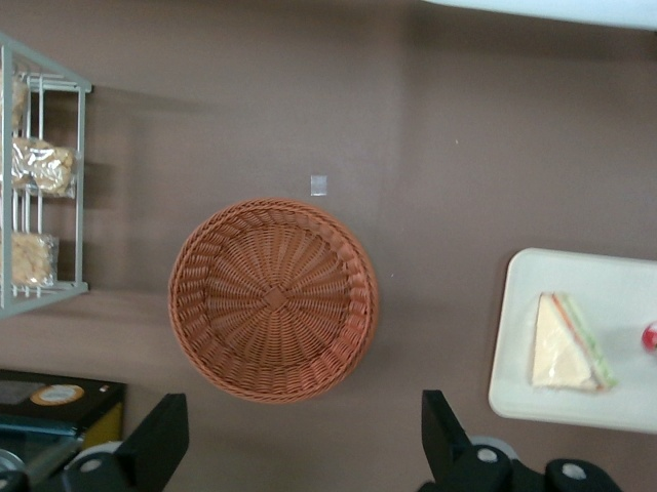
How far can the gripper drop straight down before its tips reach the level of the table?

Approx. 44.9 centimeters

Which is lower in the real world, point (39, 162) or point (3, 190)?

Point (39, 162)

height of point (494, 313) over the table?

Approx. 0.0 centimeters

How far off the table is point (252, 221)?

Approx. 2.8 centimeters

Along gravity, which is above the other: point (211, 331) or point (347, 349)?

Point (347, 349)

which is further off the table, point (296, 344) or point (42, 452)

Point (42, 452)

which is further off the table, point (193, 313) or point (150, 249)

Point (193, 313)

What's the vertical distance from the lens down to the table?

Approx. 60.8 centimeters

